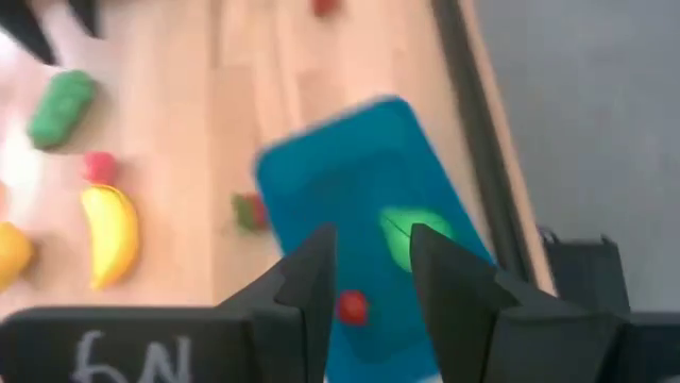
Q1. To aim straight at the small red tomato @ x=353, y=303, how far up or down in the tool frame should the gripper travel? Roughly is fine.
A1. down 13 cm

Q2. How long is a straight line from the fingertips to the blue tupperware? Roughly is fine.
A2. 20 cm

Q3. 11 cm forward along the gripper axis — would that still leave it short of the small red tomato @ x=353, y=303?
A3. yes

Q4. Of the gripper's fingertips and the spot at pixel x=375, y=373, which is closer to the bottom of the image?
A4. the spot at pixel x=375, y=373

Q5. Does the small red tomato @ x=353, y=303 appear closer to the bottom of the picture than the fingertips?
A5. yes

